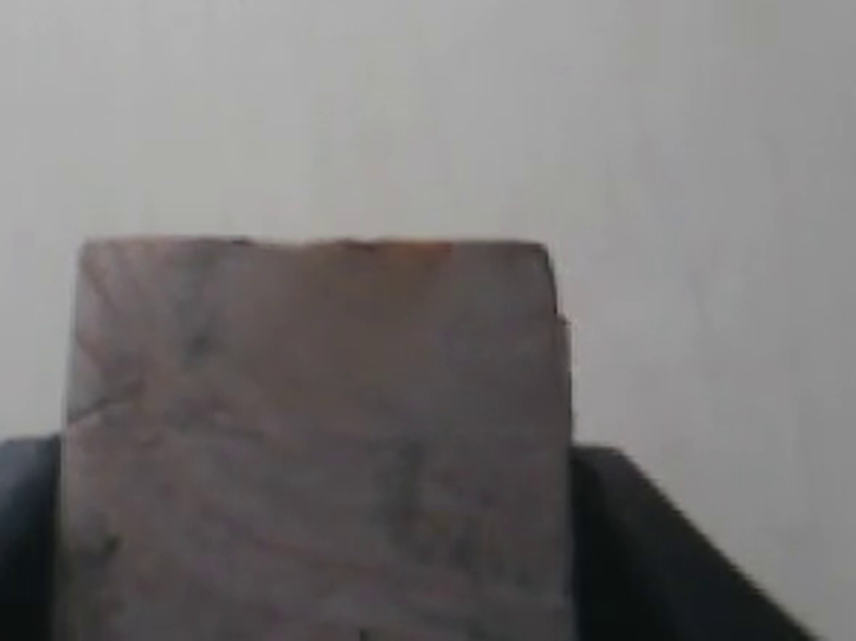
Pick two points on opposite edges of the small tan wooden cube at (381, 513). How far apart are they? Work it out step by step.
Physical span: about 3.6 cm
Edges: (61, 510), (565, 515)
Apparent span = sqrt((565 - 61)^2 + (515 - 510)^2) = 504 px
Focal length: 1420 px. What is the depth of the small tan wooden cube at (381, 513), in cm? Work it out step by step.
Distance = focal length * physical span / apparent span = 1420 * 3.6 / 504 = 10.1 cm
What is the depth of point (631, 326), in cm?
34.7
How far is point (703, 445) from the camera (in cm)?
33.5
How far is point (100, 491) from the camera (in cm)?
10.3
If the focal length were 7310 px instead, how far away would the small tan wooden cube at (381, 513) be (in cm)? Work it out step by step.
Distance = focal length * physical span / apparent span = 7310 * 3.6 / 504 = 52.2 cm
